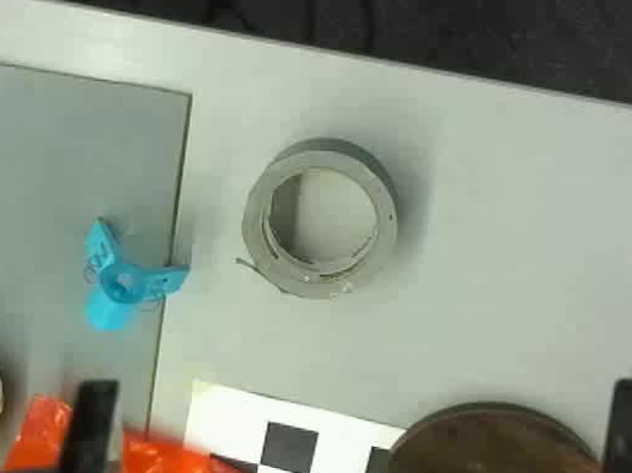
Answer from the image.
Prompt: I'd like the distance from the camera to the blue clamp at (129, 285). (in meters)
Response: 0.636

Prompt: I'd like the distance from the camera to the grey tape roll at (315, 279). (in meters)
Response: 0.625

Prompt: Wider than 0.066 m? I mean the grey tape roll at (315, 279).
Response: yep

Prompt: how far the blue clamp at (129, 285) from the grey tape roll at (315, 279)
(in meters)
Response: 0.130

